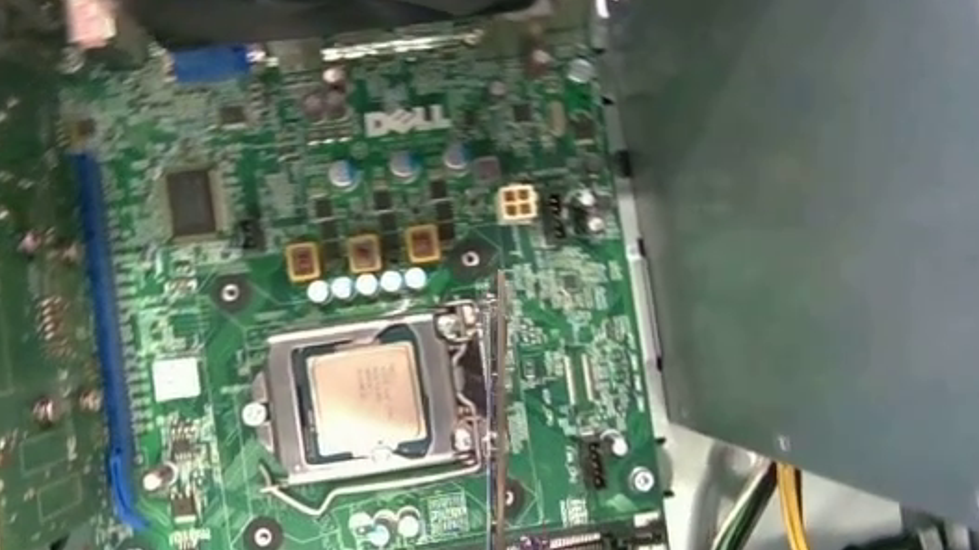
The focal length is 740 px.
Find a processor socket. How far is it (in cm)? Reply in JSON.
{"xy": [376, 396], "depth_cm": 22.3}
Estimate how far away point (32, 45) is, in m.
0.196
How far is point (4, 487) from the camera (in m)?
0.155
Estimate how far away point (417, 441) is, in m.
0.224
